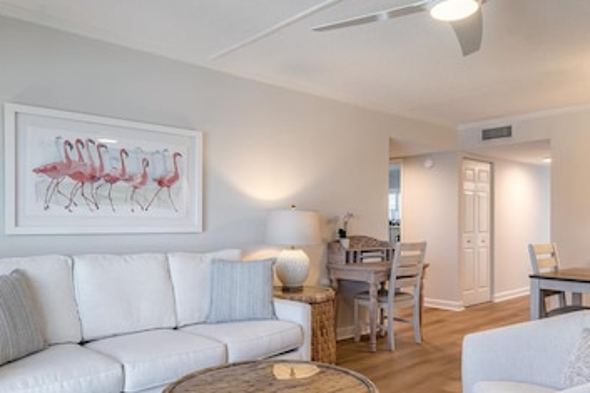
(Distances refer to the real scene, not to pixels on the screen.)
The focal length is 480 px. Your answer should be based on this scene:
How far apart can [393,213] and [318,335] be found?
453 cm

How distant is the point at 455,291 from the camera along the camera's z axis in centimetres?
617

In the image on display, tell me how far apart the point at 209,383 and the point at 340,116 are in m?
3.33

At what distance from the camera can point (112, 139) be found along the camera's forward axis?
3345 millimetres

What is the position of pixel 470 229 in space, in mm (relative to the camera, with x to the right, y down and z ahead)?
(2420, 465, 6433)

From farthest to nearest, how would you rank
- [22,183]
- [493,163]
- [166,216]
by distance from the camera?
[493,163] > [166,216] > [22,183]

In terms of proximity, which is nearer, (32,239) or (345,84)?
(32,239)

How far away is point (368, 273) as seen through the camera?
4.26m

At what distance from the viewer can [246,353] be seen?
2815 millimetres

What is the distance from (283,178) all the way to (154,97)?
1288mm

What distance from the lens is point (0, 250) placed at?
9.58ft

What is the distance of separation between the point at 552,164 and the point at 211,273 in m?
3.98

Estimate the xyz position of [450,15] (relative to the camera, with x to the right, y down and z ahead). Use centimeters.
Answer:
(70, -80, 214)

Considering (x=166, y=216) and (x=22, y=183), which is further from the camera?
(x=166, y=216)

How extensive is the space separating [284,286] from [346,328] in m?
1.15

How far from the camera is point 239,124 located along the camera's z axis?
4.05 metres

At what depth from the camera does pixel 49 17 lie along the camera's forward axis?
10.2ft

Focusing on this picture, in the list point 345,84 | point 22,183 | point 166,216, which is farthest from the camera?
point 345,84

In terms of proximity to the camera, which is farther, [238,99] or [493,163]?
[493,163]

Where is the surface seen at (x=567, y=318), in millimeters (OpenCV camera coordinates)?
(1227, 550, 2058)

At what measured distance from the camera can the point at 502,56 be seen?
11.7ft

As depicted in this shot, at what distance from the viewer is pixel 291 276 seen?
4.00 meters

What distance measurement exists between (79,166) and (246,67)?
152cm
